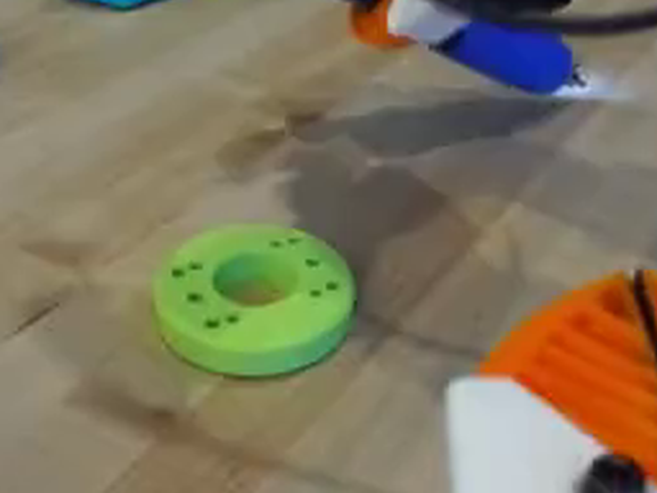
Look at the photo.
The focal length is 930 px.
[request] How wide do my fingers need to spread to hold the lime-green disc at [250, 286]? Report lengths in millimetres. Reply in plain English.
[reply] Side to side, the width of the lime-green disc at [250, 286] is about 85 mm.
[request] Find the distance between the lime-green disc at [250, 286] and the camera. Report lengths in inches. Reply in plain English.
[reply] The lime-green disc at [250, 286] appears at a camera distance of 17.1 in.
